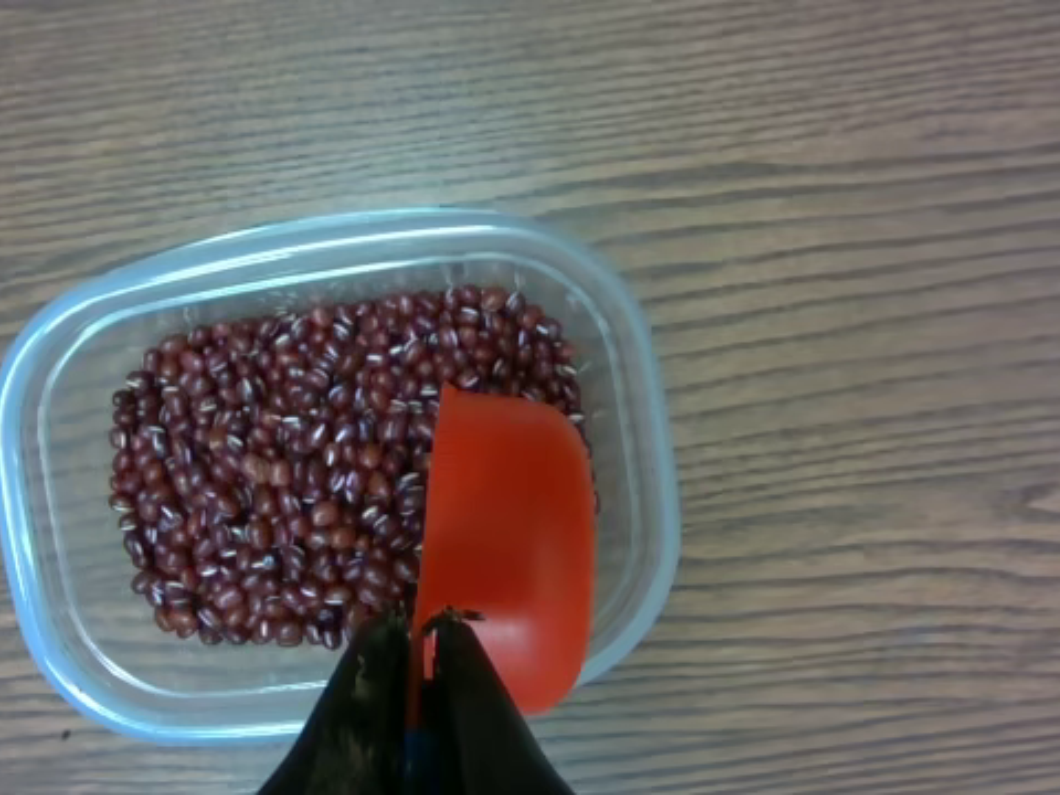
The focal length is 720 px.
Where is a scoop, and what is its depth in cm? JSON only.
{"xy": [511, 504], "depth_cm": 11.5}
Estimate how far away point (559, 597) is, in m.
0.114
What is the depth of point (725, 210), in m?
0.233
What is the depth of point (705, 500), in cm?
23.7
